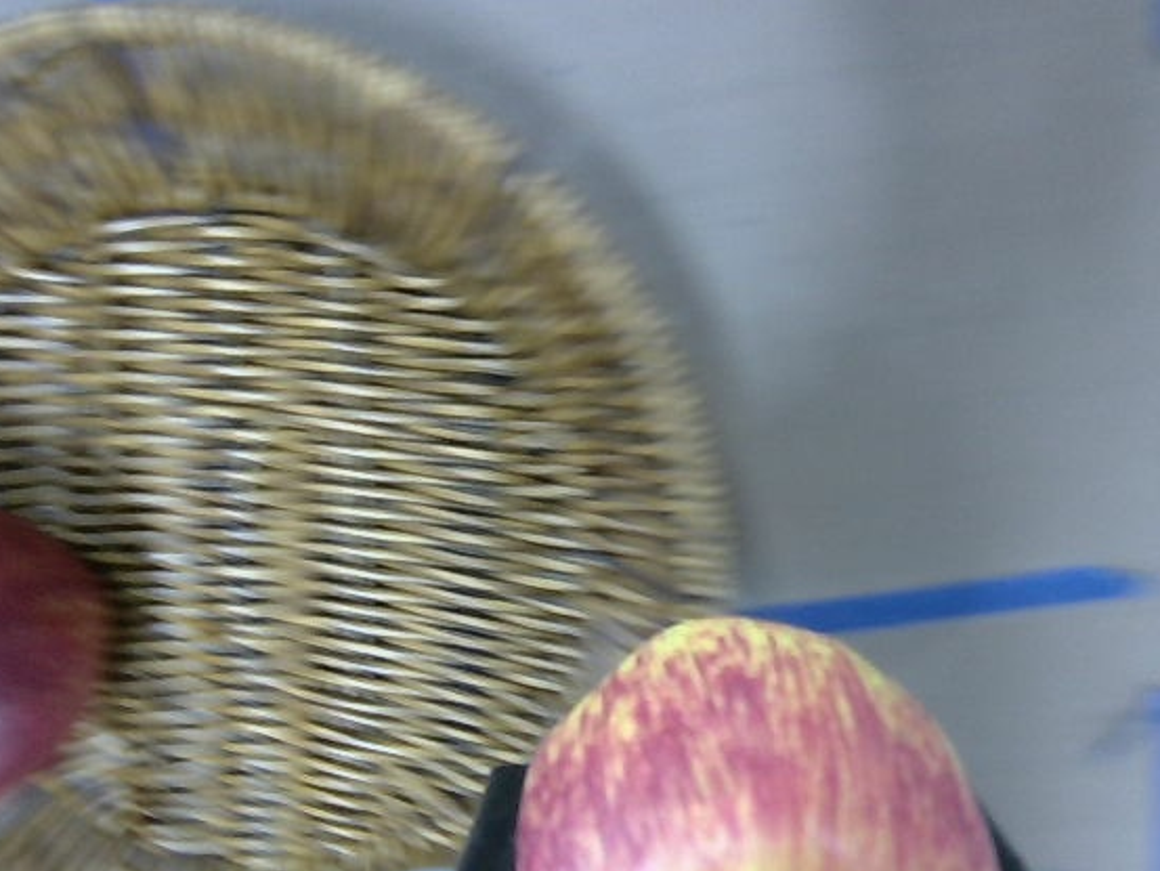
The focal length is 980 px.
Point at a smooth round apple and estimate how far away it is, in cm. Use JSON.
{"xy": [752, 827], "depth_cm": 10.5}
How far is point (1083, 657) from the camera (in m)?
0.267
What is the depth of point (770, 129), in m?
0.236
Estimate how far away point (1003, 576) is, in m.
0.262
